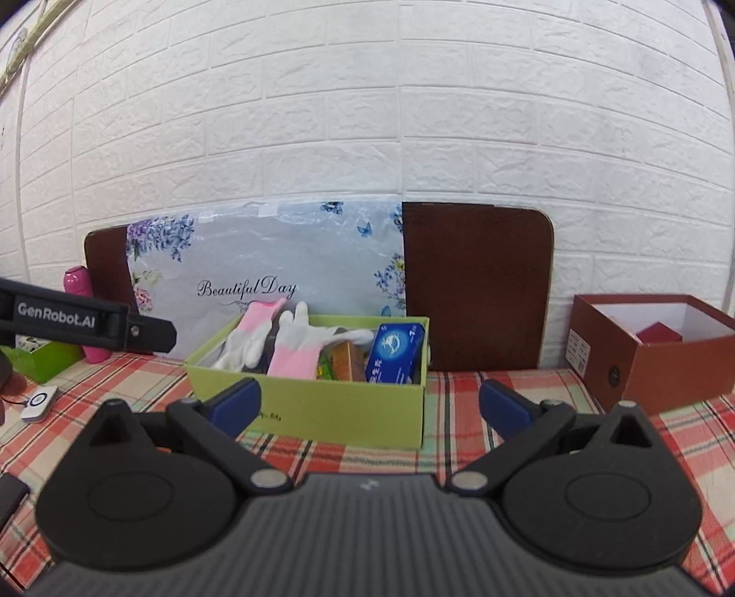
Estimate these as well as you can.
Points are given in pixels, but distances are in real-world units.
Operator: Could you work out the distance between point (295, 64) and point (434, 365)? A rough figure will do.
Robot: Roughly 20 inches in a straight line.
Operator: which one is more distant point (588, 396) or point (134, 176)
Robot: Point (134, 176), by depth.
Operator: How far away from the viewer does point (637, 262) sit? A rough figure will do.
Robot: Approximately 17 inches.
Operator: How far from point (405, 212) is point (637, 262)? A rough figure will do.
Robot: I get 16 inches.
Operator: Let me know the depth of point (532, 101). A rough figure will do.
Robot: That's 15 inches.
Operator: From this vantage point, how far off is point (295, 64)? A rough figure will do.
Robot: 16 inches.
